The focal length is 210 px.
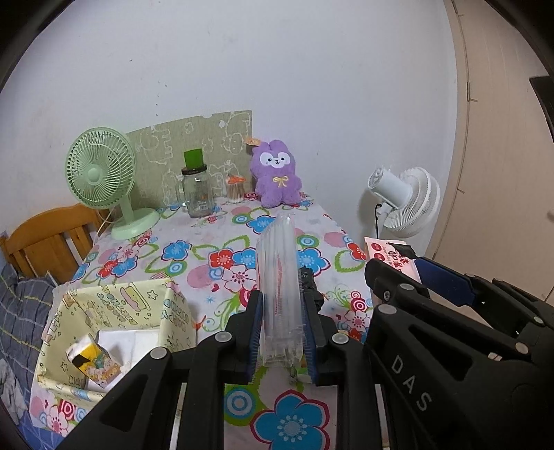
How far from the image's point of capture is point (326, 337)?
79 millimetres

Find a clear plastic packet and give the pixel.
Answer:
[279, 277]

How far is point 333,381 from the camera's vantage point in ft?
0.214

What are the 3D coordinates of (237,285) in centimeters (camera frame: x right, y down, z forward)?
(-7.1, 7.2, 35.3)

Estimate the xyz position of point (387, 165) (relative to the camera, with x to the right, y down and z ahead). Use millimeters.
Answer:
(468, -332, 796)

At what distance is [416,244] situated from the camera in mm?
1121

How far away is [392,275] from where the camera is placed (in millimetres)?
103

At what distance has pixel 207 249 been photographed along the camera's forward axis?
44.3cm

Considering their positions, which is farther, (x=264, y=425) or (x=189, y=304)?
(x=189, y=304)

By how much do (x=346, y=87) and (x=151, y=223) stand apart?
31.02 inches

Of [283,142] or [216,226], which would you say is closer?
[216,226]

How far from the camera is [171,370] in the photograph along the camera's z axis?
0.205 feet

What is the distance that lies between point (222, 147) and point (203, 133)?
0.260ft

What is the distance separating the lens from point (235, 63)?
467 millimetres

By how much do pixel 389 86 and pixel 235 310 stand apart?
933 millimetres

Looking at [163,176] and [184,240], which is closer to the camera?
[184,240]

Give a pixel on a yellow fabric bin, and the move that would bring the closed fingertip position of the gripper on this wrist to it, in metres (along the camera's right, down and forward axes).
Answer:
(104, 312), offset (-0.249, 0.065, 0.085)

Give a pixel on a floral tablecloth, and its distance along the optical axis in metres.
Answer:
(194,235), 0.489 metres

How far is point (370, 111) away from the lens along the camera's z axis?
649 millimetres

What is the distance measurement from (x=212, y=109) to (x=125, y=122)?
0.291 m
